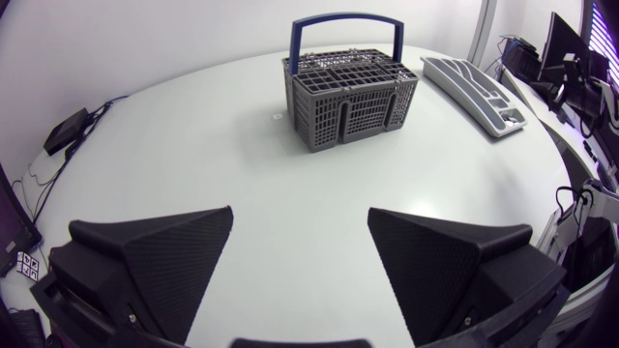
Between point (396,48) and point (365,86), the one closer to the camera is point (365,86).
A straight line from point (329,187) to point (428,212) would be 165 mm long.
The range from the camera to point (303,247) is 269 mm.
